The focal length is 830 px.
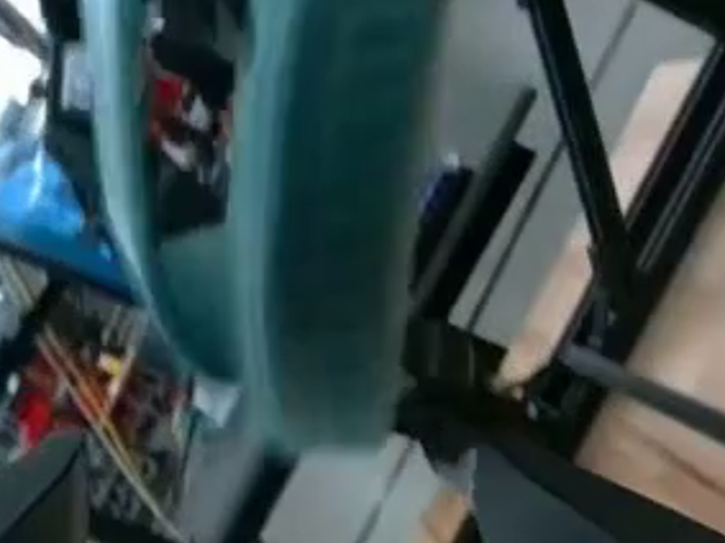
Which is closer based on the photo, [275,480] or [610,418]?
[610,418]

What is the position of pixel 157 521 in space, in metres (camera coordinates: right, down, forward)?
(-0.303, 0.372, 1.186)

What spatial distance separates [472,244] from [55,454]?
1042 mm

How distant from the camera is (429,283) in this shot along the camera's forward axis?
110.5 centimetres

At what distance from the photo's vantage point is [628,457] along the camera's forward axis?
0.69 meters

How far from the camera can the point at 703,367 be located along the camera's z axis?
0.67 meters

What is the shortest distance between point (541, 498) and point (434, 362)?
587mm

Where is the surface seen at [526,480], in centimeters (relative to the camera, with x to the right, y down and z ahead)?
(1.8, 2.3, 9.4)

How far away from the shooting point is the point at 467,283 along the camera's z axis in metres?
1.13

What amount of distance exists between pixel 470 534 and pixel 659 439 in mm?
228

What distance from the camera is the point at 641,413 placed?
706 mm

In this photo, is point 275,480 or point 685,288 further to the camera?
point 275,480

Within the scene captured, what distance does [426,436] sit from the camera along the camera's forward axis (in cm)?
69.7

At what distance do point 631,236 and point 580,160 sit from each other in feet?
0.31

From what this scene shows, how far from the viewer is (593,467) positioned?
0.72 metres

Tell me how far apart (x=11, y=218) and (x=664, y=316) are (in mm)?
686

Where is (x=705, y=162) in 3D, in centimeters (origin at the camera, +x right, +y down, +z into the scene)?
(28.4, -9.0, 77.2)

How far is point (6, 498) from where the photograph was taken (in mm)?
77

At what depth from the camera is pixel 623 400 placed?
28.90 inches

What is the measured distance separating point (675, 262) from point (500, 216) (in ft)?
1.24
